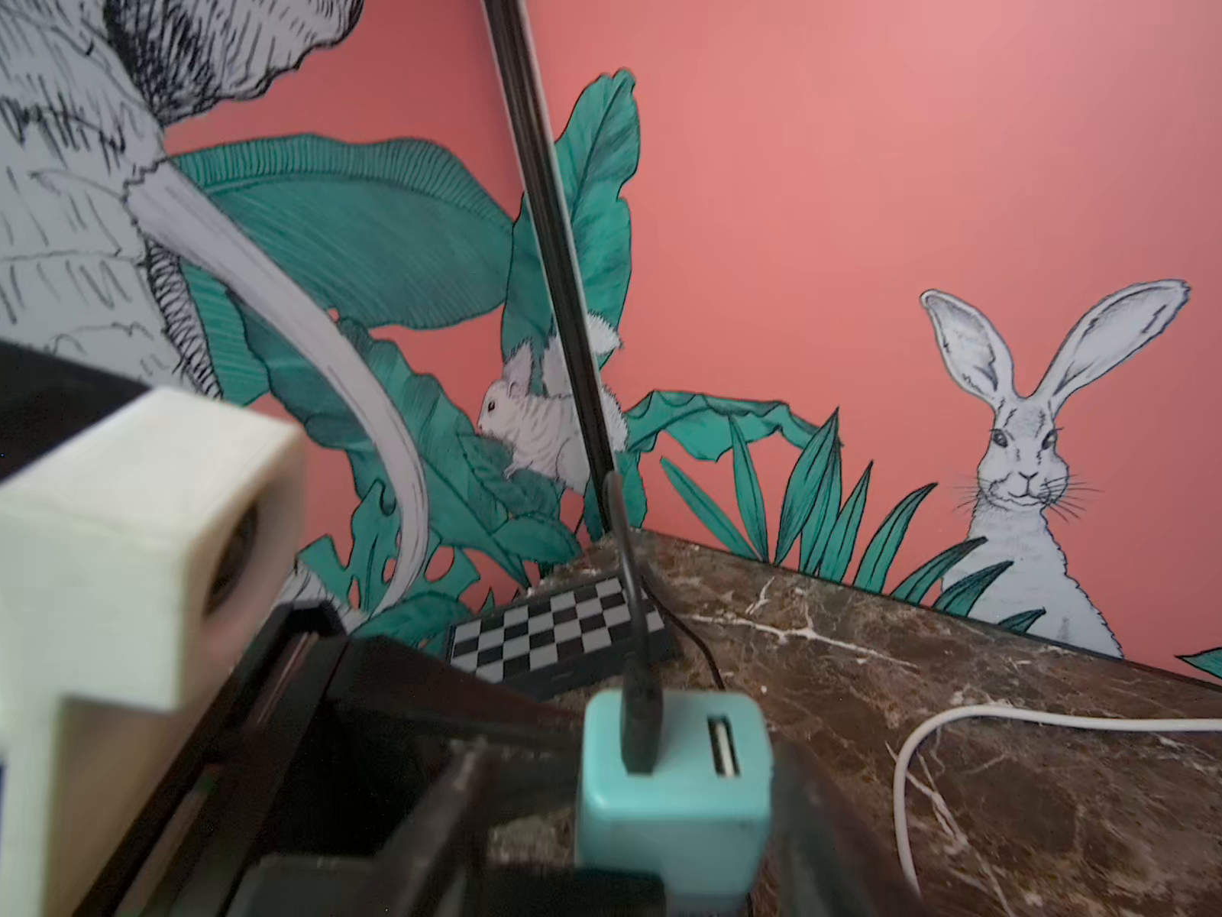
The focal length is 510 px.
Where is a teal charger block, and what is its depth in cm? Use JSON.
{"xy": [677, 823], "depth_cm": 8.9}
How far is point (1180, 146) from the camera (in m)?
0.332
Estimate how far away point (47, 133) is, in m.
0.384
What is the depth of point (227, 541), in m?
0.064
